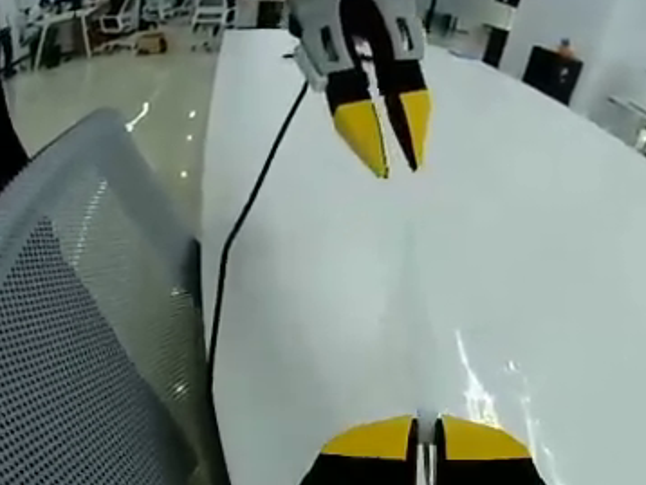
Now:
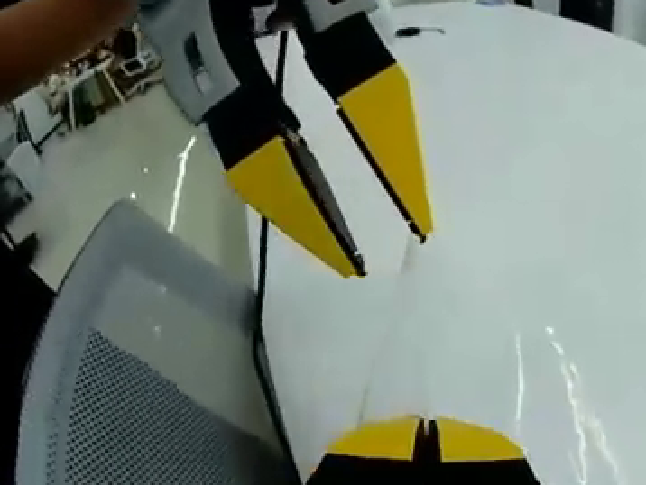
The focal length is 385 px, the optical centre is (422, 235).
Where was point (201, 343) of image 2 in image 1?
[142, 267]
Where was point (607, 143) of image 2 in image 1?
[544, 192]
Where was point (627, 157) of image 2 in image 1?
[559, 207]
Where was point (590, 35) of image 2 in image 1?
[550, 105]
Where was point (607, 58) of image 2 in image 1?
[563, 128]
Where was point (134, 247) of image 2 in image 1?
[108, 154]
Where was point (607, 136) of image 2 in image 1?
[545, 186]
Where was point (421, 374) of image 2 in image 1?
[351, 339]
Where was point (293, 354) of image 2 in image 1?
[229, 299]
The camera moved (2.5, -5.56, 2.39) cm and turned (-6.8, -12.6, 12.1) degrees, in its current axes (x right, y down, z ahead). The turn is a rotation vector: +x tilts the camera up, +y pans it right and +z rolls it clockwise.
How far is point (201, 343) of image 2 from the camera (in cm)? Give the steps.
Same point in image 1: (142, 267)
Lens distortion: too large to triangulate
Depth by eye ≈ 27.2 cm
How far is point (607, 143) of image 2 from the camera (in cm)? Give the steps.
Same point in image 1: (544, 192)
Lens distortion: too large to triangulate
Depth by eye ≈ 51.5 cm
